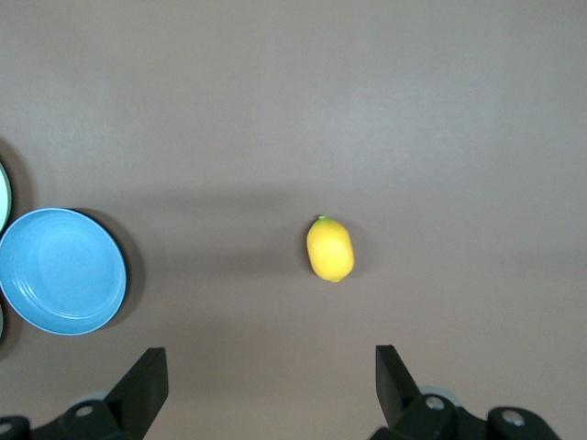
(1) Which side, right or left, should the arm veer to deliberately nudge the empty blue plate at pixel x=62, y=271?
[A] left [B] right
Solution: [A] left
(2) After a quarter turn to the left, which edge would the empty blue plate at pixel x=62, y=271 be closer to, the bottom or top?
[A] bottom [B] top
Solution: [A] bottom
